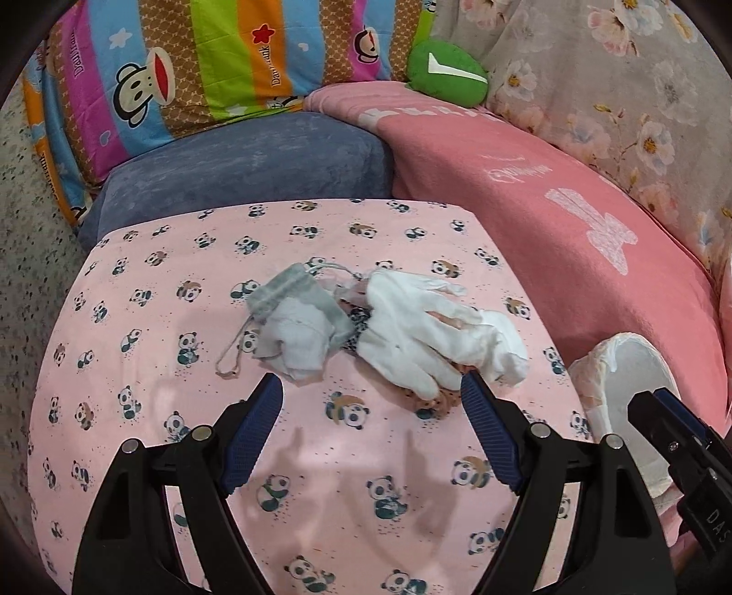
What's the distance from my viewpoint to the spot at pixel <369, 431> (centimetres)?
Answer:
20.4 cm or so.
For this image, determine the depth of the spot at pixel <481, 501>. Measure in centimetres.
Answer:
Maybe 17.0 cm.
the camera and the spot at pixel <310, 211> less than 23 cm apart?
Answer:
no
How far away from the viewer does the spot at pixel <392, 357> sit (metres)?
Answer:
About 0.200 m.
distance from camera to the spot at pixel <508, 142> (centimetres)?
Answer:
Its depth is about 63.0 cm.
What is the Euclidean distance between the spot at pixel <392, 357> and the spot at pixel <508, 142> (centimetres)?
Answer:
About 73.9 cm.
